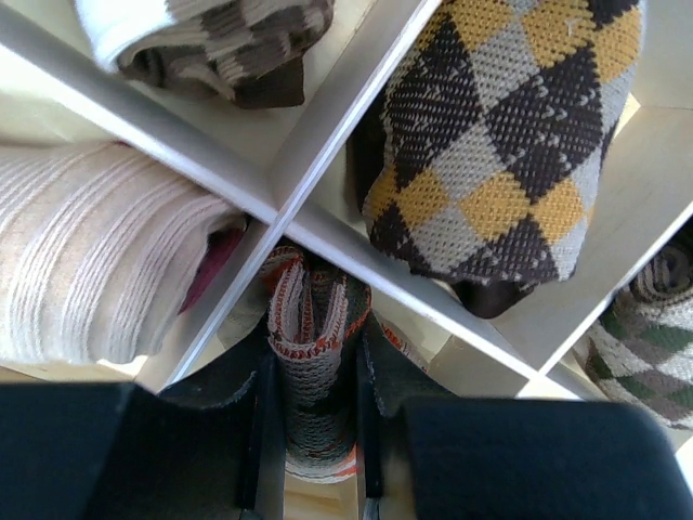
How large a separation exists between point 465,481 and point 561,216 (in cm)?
8.9

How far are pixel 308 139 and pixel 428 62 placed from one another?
3.6cm

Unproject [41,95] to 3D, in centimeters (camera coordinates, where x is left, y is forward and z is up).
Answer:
(8.7, 12.0, 4.8)

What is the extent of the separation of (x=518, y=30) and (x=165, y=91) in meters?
0.096

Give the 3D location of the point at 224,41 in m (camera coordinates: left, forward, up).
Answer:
(0.025, 0.087, 0.045)

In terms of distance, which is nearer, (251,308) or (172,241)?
(172,241)

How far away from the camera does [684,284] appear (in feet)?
0.428

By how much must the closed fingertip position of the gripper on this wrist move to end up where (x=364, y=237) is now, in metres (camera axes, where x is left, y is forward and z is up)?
(-0.013, 0.004, 0.027)

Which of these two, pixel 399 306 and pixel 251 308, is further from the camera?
pixel 399 306

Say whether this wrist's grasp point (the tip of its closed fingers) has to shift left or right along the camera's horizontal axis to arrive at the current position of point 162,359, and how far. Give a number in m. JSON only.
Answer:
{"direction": "left", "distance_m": 0.051}

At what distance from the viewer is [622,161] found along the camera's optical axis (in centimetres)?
16.2

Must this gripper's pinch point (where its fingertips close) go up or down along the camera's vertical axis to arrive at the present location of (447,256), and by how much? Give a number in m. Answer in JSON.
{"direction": "up", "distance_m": 0.019}

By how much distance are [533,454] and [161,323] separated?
0.081 metres

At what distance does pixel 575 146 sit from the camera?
10.0 cm

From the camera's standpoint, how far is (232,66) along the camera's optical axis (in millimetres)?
95

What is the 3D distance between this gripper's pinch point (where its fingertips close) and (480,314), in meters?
0.058

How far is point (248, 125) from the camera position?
13.5cm

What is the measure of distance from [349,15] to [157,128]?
0.231 ft

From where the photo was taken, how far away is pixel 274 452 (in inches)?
3.60

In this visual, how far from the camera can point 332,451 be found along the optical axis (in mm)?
116

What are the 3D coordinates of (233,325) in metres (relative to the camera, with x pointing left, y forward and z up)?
(0.038, 0.145, -0.022)

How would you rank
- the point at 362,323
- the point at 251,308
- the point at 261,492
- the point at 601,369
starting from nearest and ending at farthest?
the point at 261,492 → the point at 362,323 → the point at 251,308 → the point at 601,369

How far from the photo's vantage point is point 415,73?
0.107m

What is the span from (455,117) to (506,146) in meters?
0.014

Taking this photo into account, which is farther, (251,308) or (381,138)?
(251,308)

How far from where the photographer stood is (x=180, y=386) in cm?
7.7

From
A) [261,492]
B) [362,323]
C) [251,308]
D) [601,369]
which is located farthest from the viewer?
[601,369]
